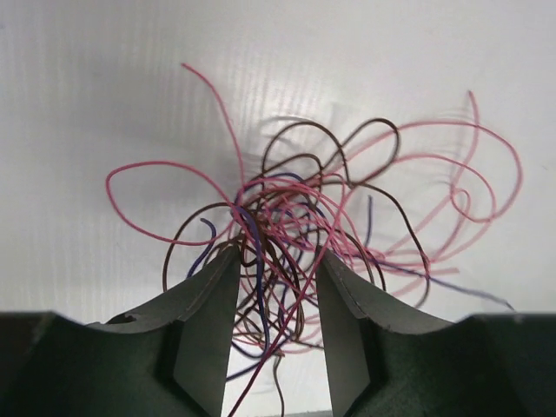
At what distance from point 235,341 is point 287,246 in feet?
0.253

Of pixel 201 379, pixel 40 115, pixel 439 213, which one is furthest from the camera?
pixel 439 213

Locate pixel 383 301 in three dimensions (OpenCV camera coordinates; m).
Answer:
(0.029, 0.021, 0.082)

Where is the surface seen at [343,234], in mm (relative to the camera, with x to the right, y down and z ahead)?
(45, 11, 201)

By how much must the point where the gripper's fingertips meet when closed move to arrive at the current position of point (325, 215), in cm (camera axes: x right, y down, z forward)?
(3.5, -1.7, 4.6)

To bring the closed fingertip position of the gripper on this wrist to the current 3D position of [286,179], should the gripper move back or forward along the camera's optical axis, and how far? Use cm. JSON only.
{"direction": "forward", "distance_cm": 3.3}

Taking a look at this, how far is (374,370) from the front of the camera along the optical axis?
5.9 cm

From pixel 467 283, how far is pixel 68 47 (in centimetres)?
29.1

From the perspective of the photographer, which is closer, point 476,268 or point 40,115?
point 40,115

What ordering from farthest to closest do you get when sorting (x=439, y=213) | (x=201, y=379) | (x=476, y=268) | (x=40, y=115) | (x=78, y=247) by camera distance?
1. (x=476, y=268)
2. (x=439, y=213)
3. (x=78, y=247)
4. (x=40, y=115)
5. (x=201, y=379)

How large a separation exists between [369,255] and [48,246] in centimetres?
18.1

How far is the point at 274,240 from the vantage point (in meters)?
0.184

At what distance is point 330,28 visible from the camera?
0.161m

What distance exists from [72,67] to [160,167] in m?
0.054

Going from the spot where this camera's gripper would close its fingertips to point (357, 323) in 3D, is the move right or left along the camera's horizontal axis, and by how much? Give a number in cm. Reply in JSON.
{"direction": "right", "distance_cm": 2.1}

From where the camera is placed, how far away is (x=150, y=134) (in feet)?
0.523

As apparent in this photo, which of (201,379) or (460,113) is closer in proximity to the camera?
(201,379)

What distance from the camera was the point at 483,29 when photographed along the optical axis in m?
0.181

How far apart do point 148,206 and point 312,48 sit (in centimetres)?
11.3

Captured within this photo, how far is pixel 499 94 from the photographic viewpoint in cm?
19.9

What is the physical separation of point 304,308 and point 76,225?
5.68 inches

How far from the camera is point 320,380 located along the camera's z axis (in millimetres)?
259

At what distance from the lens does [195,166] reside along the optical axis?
0.558 feet

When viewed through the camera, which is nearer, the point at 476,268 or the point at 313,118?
the point at 313,118

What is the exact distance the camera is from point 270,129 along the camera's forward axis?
6.79 inches

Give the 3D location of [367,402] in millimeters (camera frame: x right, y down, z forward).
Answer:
(21, 38, 68)

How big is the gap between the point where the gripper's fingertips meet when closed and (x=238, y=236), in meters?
0.040
